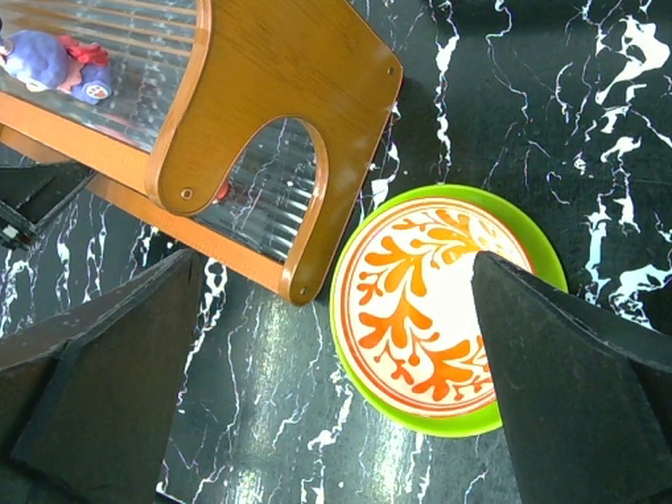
[INFO] the orange-patterned bowl located at (409, 346) left or right of hand: right
[INFO] the orange-patterned bowl located at (409, 346) camera depth (metres): 0.311
